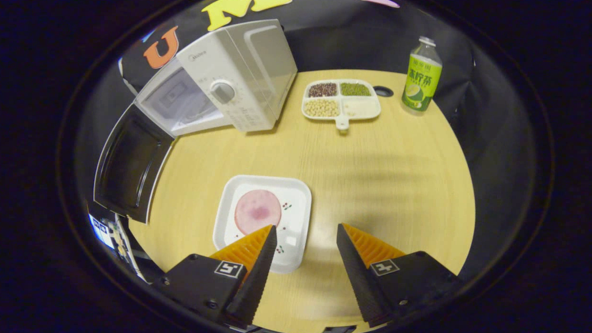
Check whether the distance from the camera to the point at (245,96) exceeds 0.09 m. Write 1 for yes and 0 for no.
1

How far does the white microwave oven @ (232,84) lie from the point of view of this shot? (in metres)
0.173 m

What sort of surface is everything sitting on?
A light wood-coloured tabletop

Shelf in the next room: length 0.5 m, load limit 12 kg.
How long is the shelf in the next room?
The shelf in the next room is 0.5 m long.

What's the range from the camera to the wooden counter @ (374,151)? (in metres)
0.227 m

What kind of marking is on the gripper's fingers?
Each finger has a small black-and-white square marker on it.

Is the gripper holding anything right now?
No, its jaws are open with nothing between them.

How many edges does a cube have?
Twelve edges

